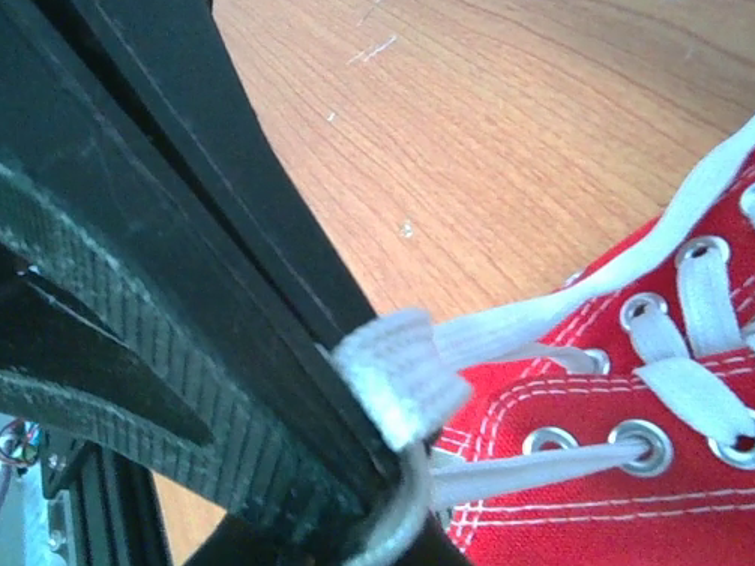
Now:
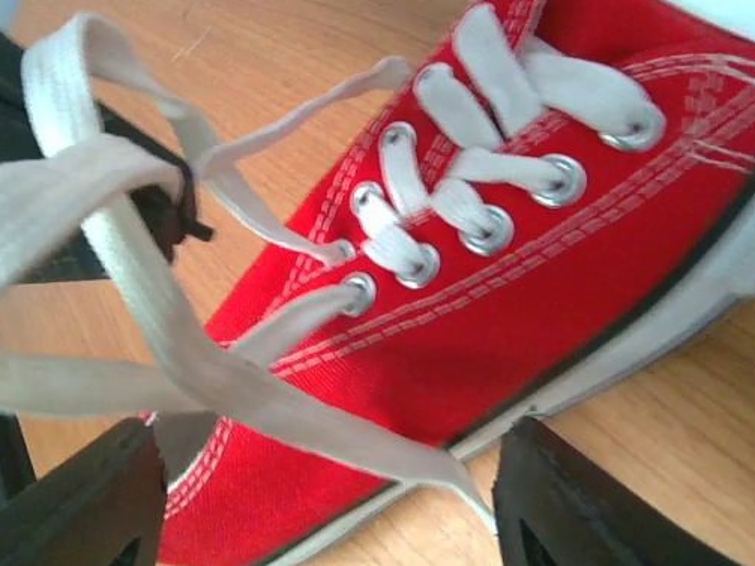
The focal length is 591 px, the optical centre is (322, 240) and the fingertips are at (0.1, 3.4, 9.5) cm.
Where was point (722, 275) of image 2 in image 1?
out of view
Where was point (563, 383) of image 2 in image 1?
out of view
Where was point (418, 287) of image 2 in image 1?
[746, 469]
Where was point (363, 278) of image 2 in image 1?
[652, 430]
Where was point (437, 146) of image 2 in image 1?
out of view
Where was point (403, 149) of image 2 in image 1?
[712, 267]
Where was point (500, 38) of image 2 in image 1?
out of view
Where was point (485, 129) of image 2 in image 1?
out of view
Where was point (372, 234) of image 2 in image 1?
[655, 362]
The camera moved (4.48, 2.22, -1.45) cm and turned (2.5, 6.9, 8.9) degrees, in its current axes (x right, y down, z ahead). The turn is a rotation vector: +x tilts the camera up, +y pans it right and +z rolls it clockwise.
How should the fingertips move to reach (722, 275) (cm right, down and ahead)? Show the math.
In image 1: out of view, so can't triangulate
Estimated depth ≈ 10.7 cm
Right of the camera ≈ 7.4 cm
Down from the camera ≈ 0.6 cm
From the fingertips = (right, down, depth) − fingertips = (7.4, 0.6, 10.7) − (0.1, 3.4, 9.5) = (7.3, -2.8, 1.2) cm
Between the fingers? no
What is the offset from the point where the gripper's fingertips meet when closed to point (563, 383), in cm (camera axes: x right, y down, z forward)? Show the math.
In image 1: out of view, so can't triangulate
Estimated depth ≈ 12.4 cm
Right of the camera = (x − centre x) × depth ÷ focal length = (563 − 322) × 12.4 ÷ 591 = 5.1 cm
Down from the camera = (y − centre y) × depth ÷ focal length = (383 − 240) × 12.4 ÷ 591 = 3.0 cm
From the fingertips = (right, down, depth) − fingertips = (5.1, 3.0, 12.4) − (0.1, 3.4, 9.5) = (5.0, -0.4, 2.9) cm
Between the fingers? no
